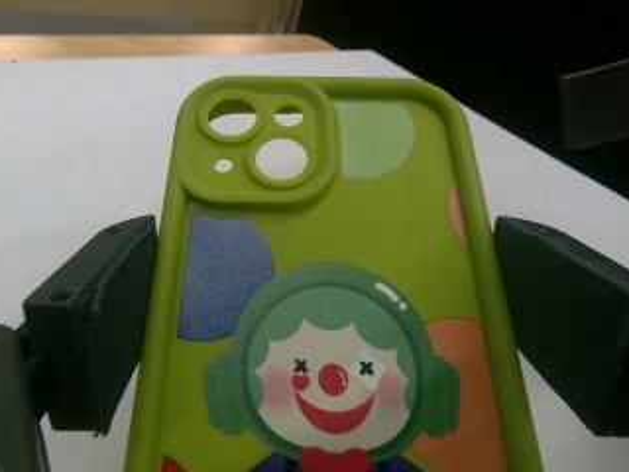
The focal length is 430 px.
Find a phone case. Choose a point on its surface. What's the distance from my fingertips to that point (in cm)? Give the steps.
Where the fingertips would meet: at (317, 243), depth ≈ 11.2 cm
Phone case: at (329, 362), depth ≈ 7.8 cm
Forward = object depth − fingertip depth = 7.8 − 11.2 = -3.4 cm
Right of the fingertips ≈ -0.1 cm
Down from the fingertips ≈ 2.1 cm
Total distance = √(forward² + right² + down²) = √((-3.4)² + (-0.1)² + 2.1²) = 4.0 cm
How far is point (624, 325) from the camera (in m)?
0.061
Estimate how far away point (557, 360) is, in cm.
7.3
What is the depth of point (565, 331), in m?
0.071
